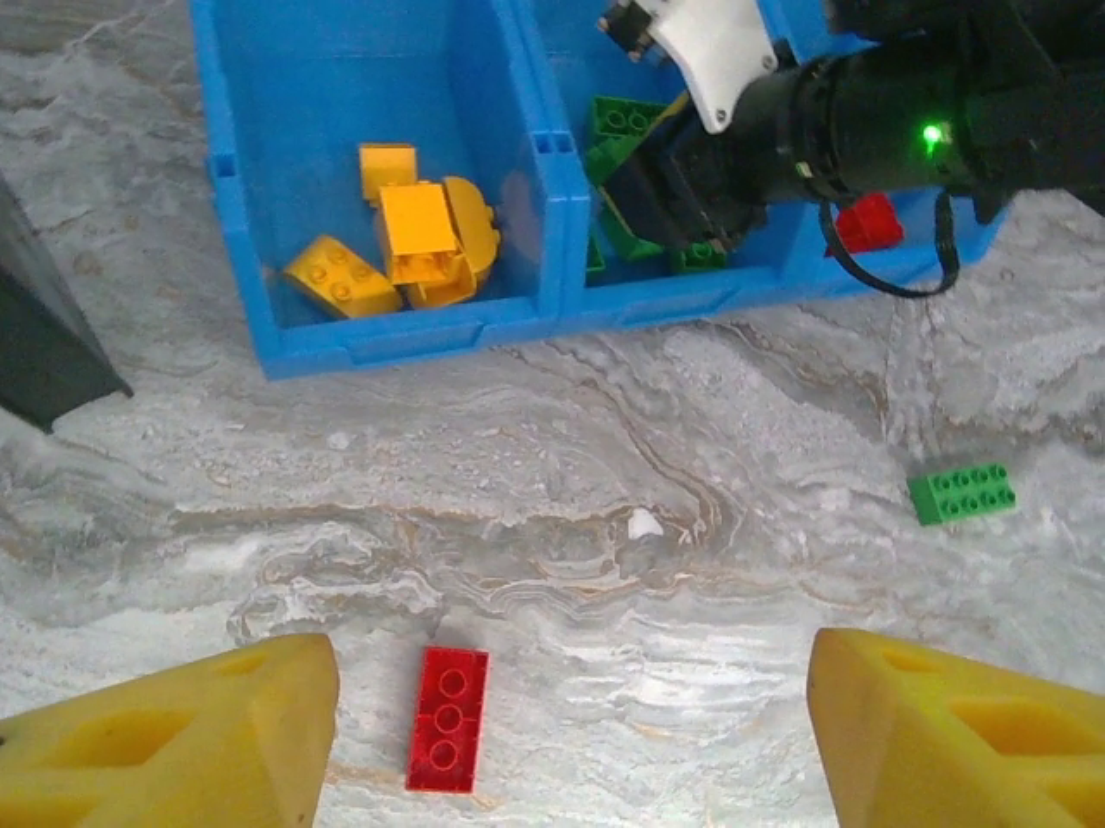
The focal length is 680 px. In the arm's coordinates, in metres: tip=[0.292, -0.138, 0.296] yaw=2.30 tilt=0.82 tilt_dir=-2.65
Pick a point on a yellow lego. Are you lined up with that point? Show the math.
Yellow lego: pixel (332, 275)
Spot straight below the gripper: (437, 661)
Offset right in the image ≈ -0.071 m
Offset up in the image ≈ 0.201 m
Image right, in the arm's axes = (cos(yaw), sin(yaw)) = (cos(2.30), sin(2.30)) = (-0.666, 0.746)
Image up, in the arm's axes = (-sin(yaw), cos(yaw)) = (-0.746, -0.666)
Move = offset right * image right + offset up * image up = -0.071 * (-0.666, 0.746) + 0.201 * (-0.746, -0.666) = (-0.103, -0.187) m
Goal = tip + move = (0.292, -0.138) + (-0.103, -0.187) = (0.189, -0.325) m
Length of the move = sqrt((-0.103)^2 + (-0.187)^2) = 0.213 m
Lined up (within 0.02 m)? 0.213 >= 0.02, so no
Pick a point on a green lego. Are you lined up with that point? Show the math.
Green lego: pixel (964, 492)
Spot straight below the gripper: (437, 661)
Offset right in the image ≈ 0.331 m
Offset up in the image ≈ 0.103 m
Image right, in the arm's axes = (cos(yaw), sin(yaw)) = (cos(2.30), sin(2.30)) = (-0.666, 0.746)
Image up, in the arm's axes = (-sin(yaw), cos(yaw)) = (-0.746, -0.666)
Move = offset right * image right + offset up * image up = 0.331 * (-0.666, 0.746) + 0.103 * (-0.746, -0.666) = (-0.297, 0.178) m
Goal = tip + move = (0.292, -0.138) + (-0.297, 0.178) = (-0.005, 0.040) m
Length of the move = sqrt((-0.297)^2 + 0.178^2) = 0.346 m
Lined up (within 0.02 m)? 0.346 >= 0.02, so no
